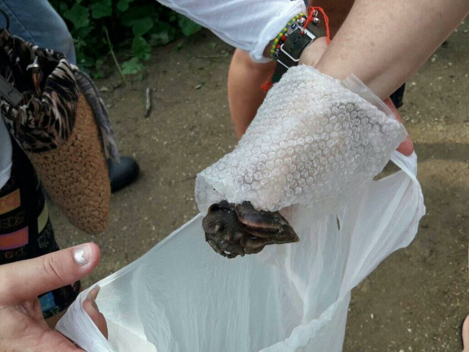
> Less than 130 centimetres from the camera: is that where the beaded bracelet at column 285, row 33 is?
Yes
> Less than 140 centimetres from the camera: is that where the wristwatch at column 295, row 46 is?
Yes
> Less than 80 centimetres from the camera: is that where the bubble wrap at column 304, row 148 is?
Yes
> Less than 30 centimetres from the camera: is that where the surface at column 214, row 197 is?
No
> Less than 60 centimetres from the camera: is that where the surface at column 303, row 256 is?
No
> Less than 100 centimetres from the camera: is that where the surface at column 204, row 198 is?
Yes
